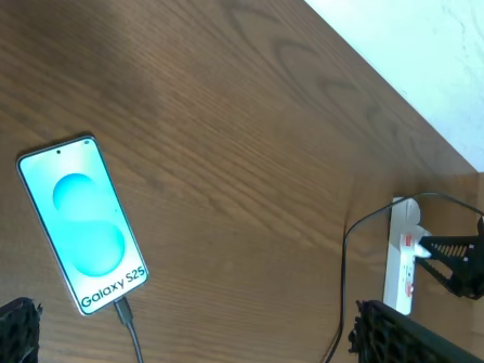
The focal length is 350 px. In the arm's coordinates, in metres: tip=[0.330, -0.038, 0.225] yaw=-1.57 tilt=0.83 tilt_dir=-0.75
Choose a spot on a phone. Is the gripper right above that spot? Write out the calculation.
Phone: at (62, 171)
Where the gripper would land: (21, 261)
Offset right in the picture ≈ 0.025 m
Offset up in the picture ≈ 0.074 m
Picture right, in the arm's axes = (cos(yaw), sin(yaw)) = (cos(-1.57), sin(-1.57)) = (0.001, -1.000)
Picture up, in the arm's axes = (-sin(yaw), cos(yaw)) = (1.000, 0.001)
Move = offset right × picture right + offset up × picture up = 0.025 × (0.001, -1.000) + 0.074 × (1.000, 0.001) = (0.074, -0.025) m
New position = tip + move = (0.330, -0.038) + (0.074, -0.025) = (0.404, -0.063) m
Distance to move = √(0.074² + (-0.025)²) = 0.078 m
Lined up (within 0.02 m)? 0.078 ≥ 0.02, so no
